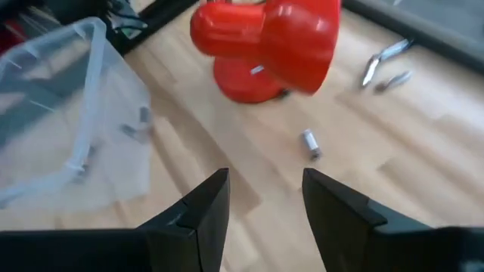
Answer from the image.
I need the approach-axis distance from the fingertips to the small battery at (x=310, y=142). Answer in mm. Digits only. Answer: 220
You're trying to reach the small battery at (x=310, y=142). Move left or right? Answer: right
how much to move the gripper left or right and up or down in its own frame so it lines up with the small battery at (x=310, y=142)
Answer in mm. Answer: right 77, down 71
